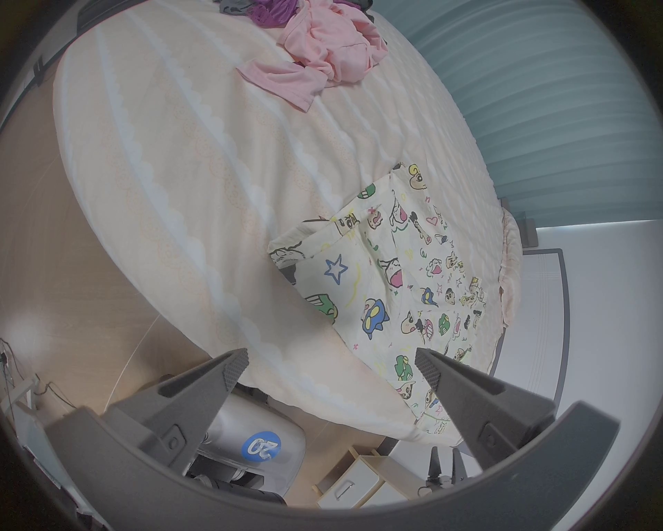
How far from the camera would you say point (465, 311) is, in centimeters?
39.7
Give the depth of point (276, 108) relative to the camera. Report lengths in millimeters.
159
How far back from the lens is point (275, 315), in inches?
6.2
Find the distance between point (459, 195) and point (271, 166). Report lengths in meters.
0.491
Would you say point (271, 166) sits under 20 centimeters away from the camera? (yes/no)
yes
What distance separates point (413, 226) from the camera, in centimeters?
25.1
